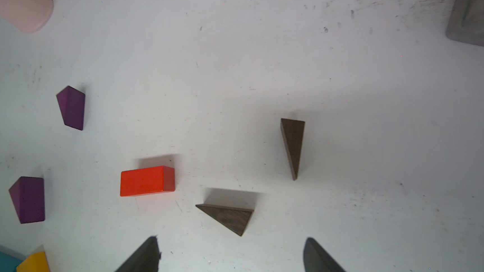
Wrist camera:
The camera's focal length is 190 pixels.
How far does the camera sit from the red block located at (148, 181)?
23.0 cm

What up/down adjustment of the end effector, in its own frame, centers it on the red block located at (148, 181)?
5.6 cm down

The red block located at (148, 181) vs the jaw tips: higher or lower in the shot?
Higher

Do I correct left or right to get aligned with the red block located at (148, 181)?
Left

